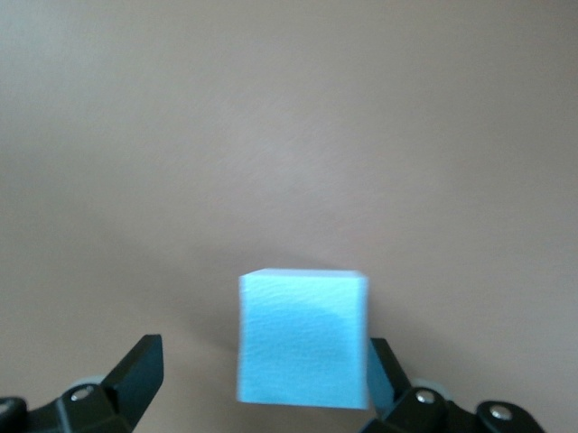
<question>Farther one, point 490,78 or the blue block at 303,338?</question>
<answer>Point 490,78</answer>
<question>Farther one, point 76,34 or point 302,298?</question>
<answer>Point 76,34</answer>
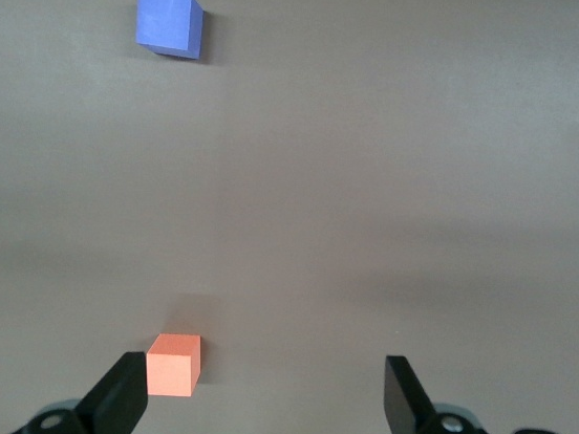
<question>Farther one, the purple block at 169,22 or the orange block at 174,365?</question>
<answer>The orange block</answer>
